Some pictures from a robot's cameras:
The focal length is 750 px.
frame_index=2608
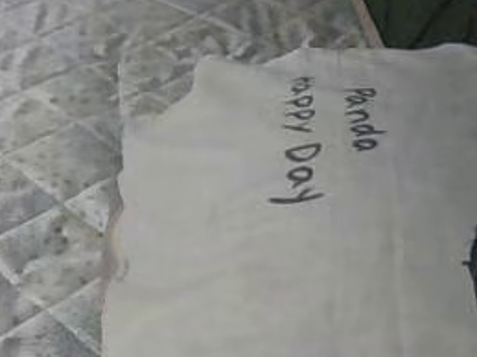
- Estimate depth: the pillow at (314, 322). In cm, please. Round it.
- 37 centimetres.
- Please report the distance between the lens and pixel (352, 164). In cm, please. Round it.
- 46 centimetres.
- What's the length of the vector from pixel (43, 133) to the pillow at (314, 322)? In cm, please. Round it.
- 48 centimetres.
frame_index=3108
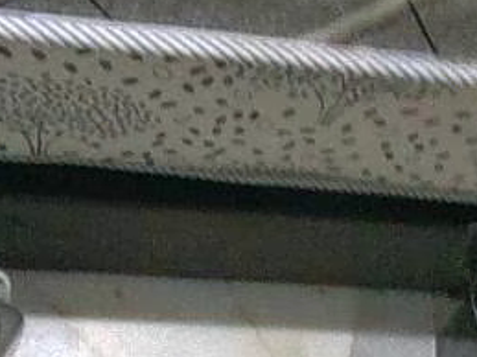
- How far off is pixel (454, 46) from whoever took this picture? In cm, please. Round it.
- 34 centimetres.
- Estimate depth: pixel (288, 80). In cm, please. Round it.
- 35 centimetres.
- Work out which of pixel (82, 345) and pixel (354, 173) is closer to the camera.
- Pixel (354, 173).
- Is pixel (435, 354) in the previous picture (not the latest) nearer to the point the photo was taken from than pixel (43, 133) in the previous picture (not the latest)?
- Yes.
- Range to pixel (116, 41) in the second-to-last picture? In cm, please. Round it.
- 92 centimetres.
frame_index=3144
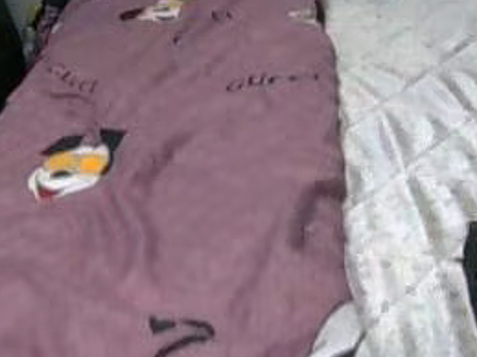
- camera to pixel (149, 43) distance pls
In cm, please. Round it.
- 100 centimetres.
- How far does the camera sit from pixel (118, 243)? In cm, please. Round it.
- 57 centimetres.
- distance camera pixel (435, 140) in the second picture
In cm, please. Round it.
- 41 centimetres.
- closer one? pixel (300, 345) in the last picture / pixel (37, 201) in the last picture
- Pixel (300, 345) in the last picture.
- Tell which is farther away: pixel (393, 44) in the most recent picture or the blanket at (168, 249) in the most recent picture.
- Pixel (393, 44) in the most recent picture.
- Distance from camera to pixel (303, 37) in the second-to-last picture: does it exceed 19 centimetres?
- Yes.
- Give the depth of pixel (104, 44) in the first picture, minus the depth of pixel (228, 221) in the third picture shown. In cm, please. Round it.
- 36 centimetres.
